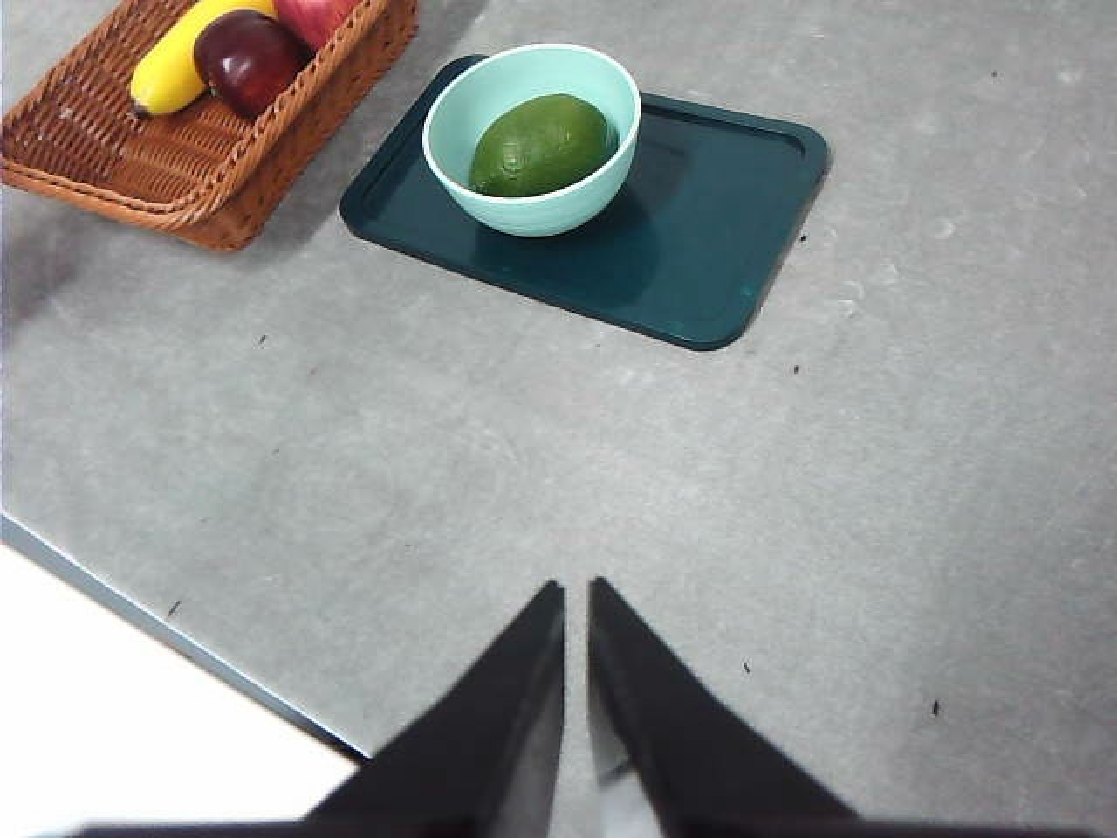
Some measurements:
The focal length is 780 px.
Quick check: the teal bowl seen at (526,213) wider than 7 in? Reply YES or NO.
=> NO
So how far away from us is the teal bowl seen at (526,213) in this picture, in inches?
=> 16.3 in
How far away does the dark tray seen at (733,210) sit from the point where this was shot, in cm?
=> 45.2 cm
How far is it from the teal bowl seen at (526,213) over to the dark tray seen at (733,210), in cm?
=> 12.3 cm
